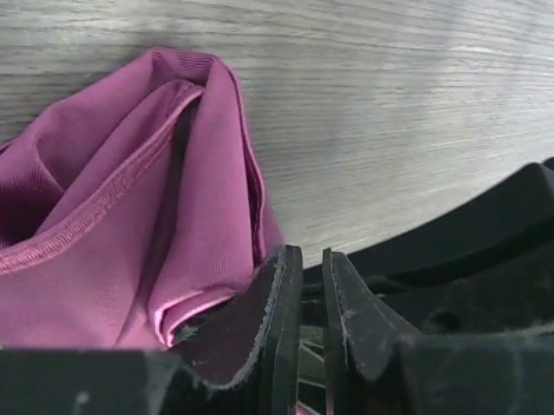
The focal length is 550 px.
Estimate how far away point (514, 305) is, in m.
0.140
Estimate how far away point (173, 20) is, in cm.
15.3
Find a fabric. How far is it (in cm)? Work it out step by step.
Pixel: (115, 222)
Opposite edges: (40, 116), (183, 322)
Span in pixels = √((183 - 40)² + (322 - 116)²) = 251 px
True span ≈ 6.4 cm
Depth = focal length · true span / span in pixels = 550 · 6.4 / 251 = 14.0 cm
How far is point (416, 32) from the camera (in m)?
0.240
